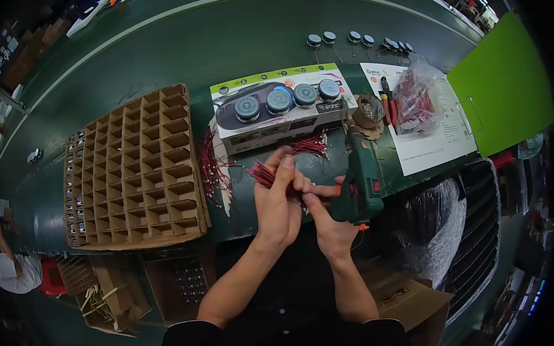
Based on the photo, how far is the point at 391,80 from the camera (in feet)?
1.696

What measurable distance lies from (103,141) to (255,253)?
43.5 cm

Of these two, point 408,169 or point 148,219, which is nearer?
point 148,219

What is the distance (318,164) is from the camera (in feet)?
1.499

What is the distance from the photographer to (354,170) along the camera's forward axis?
0.241 m

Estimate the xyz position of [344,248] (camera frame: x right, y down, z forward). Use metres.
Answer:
(0.110, 0.121, 0.287)

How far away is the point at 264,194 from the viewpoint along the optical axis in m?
0.285

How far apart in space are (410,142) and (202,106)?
59.7 centimetres

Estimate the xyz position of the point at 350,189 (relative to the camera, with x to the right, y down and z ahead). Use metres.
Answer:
(0.099, 0.022, 0.252)

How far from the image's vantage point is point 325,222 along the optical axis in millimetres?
282

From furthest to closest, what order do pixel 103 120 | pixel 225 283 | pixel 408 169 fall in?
pixel 408 169, pixel 103 120, pixel 225 283

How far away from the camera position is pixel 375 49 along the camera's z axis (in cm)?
56.0

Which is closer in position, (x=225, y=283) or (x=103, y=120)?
(x=225, y=283)

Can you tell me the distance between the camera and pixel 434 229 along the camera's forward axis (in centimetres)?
63.7

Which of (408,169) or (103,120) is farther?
(408,169)

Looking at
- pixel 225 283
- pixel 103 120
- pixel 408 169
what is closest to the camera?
pixel 225 283

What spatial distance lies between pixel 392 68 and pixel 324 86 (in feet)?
1.402

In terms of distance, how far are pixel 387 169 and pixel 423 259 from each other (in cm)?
51.5

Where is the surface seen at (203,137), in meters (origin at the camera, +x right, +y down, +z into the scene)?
(-0.174, -0.085, 0.442)

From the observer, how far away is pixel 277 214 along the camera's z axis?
0.270m

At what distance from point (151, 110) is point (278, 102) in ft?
0.945

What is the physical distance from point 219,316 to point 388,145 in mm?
574

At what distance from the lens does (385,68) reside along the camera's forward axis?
1.745 feet
